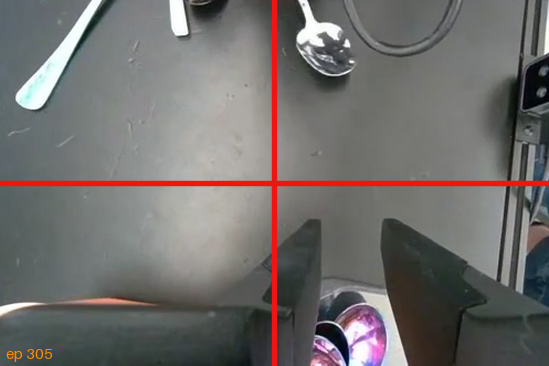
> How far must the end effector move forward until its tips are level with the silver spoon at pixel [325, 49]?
Approximately 208 millimetres
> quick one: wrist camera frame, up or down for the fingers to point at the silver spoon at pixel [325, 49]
Up
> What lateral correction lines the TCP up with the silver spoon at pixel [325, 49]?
Left 4 millimetres
